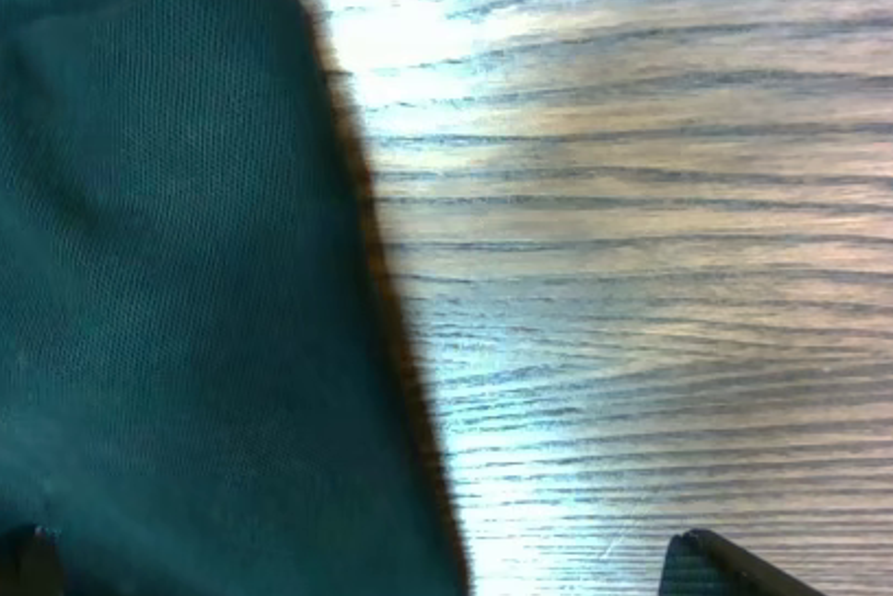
how far to strafe and how far to raise or lower to aim at the black garment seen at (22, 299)
Report lengths in inches. Just the number. Count right and down as positive. [-2.7, -0.5]
How far should I advance the hand so its fingertips are level with the black garment in inches? Just the number. 2.3
